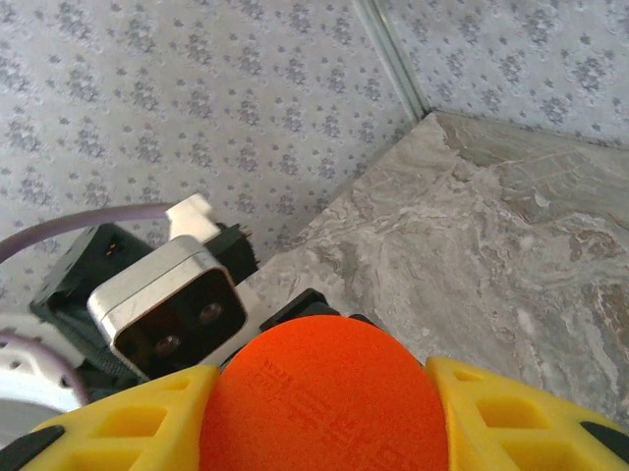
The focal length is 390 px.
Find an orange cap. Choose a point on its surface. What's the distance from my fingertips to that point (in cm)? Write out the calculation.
Where the fingertips would meet: at (320, 381), depth ≈ 9.3 cm
Orange cap: at (324, 392), depth ≈ 7.6 cm
Forward = object depth - fingertip depth = 7.6 - 9.3 = -1.7 cm
Right of the fingertips ≈ 0.1 cm
Down from the fingertips ≈ -0.4 cm
Straight-line distance = sqrt(forward^2 + right^2 + down^2) = sqrt((-1.7)^2 + 0.1^2 + (-0.4)^2) = 1.7 cm
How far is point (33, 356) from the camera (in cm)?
24.7
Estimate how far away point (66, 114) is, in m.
0.582
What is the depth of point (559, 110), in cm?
54.7
